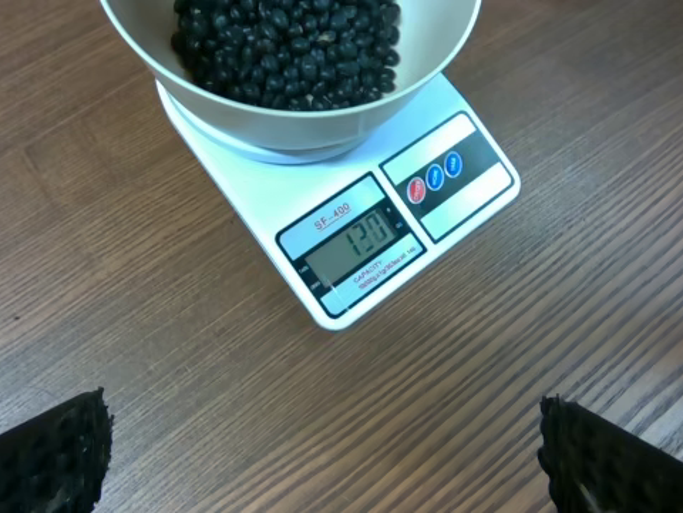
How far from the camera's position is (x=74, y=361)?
23.7cm

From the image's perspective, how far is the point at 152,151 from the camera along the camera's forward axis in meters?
0.27

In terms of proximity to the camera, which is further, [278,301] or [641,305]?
[641,305]

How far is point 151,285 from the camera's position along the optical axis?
25.2cm

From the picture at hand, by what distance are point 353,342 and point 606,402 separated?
15.5 centimetres

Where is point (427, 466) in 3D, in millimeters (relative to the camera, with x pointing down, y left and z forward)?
(113, -46, 248)

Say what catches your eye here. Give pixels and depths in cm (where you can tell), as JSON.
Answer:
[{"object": "scale", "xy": [349, 244], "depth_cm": 25.1}, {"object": "bowl", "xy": [292, 106]}]

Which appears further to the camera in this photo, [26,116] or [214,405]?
[26,116]

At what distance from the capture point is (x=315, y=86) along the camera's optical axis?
23.6cm

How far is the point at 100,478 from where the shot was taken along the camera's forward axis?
0.09 meters

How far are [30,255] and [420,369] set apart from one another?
223 mm

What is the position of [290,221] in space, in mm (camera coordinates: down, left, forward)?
(-19, 27, 247)

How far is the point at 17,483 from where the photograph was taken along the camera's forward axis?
6.9 centimetres

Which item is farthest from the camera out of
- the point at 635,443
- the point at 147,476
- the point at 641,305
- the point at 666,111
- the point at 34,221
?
the point at 666,111

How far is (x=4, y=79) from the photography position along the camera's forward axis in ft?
0.89

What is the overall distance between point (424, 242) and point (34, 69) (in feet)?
0.84

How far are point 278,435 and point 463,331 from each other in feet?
0.39

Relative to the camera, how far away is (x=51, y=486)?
7.9cm
